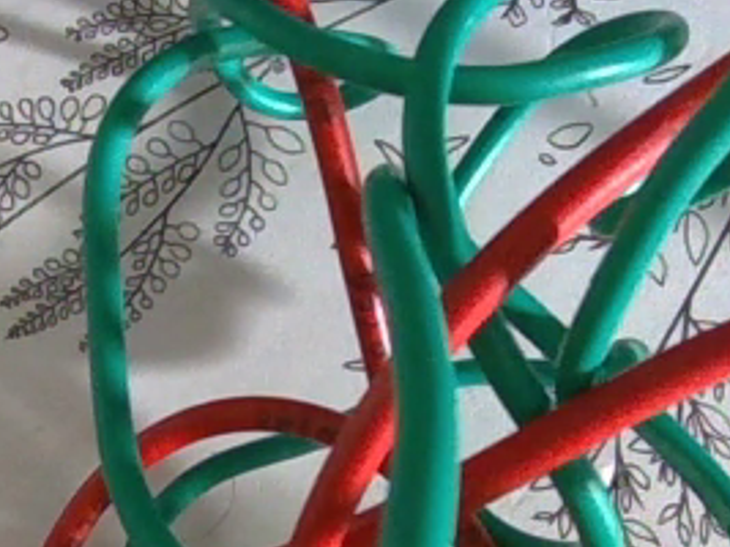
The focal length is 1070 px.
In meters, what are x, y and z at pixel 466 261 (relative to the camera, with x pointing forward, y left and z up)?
(0.076, -0.007, 0.001)

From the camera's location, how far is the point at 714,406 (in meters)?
0.114

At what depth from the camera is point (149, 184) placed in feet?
0.386

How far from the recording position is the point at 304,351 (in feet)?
0.370

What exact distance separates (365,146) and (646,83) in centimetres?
3.3

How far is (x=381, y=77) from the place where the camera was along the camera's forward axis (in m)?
0.085

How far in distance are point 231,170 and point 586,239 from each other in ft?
0.130

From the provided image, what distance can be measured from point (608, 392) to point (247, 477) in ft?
0.153

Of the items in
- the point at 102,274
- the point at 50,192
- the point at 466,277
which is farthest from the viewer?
the point at 50,192

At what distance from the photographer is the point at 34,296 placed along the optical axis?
4.42 inches

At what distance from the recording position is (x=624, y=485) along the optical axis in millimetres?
111

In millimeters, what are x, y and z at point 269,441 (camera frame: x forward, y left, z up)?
(108, 10, -17)

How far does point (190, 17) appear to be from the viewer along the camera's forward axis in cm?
12.5

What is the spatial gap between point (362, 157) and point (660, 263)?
34mm

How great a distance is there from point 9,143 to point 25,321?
0.84 inches

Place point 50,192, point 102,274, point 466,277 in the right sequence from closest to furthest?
point 466,277 < point 102,274 < point 50,192

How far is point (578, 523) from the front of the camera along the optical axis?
9.1cm

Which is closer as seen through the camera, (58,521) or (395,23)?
(58,521)

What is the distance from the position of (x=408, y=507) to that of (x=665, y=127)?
3.6 centimetres

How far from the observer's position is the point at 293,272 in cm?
11.6

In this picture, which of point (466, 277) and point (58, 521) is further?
point (58, 521)

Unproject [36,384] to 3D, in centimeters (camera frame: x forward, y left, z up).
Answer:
(10.9, 3.5, -1.2)
